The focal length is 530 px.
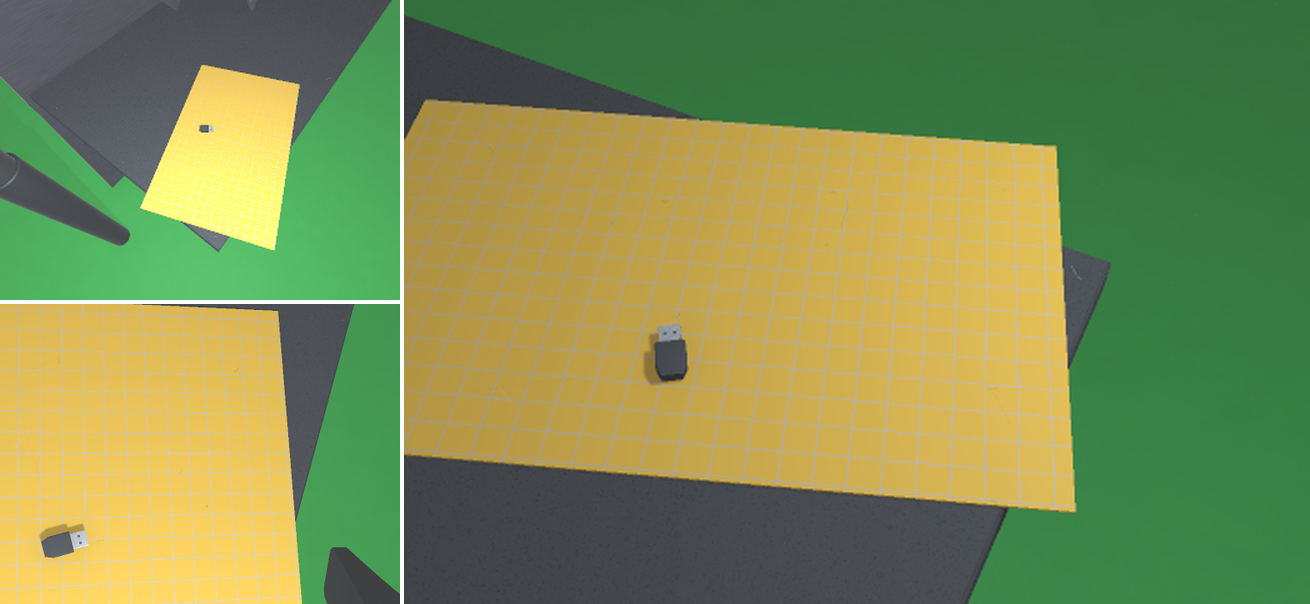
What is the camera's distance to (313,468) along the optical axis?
1363 millimetres

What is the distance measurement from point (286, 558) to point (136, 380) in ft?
0.638

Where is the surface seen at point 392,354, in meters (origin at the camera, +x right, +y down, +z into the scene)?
(0.524, -0.272, 1.486)

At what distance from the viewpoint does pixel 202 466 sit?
0.440m

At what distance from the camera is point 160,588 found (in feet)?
1.355

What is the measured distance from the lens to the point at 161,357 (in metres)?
0.449

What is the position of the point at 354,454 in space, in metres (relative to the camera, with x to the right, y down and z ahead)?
(0.399, 0.000, 1.400)

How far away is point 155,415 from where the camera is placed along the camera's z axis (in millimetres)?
439

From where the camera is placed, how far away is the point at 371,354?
1469 mm

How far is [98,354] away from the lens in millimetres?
436

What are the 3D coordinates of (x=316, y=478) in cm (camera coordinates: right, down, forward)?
(29.5, 6.3, 136.0)

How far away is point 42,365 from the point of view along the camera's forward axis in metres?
0.423

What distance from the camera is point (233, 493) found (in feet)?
1.452
